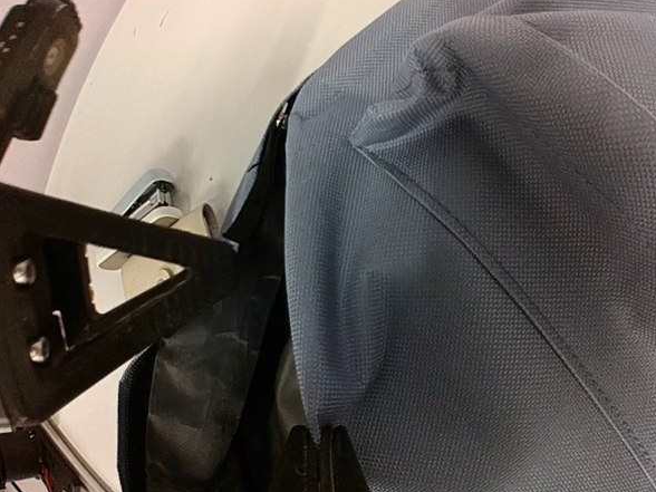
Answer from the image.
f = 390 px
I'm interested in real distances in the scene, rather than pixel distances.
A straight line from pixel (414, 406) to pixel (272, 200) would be 93 millimetres long.
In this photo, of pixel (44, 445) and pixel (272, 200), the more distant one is pixel (44, 445).
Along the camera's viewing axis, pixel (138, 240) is 100 millimetres out.
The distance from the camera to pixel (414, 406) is 121 millimetres.
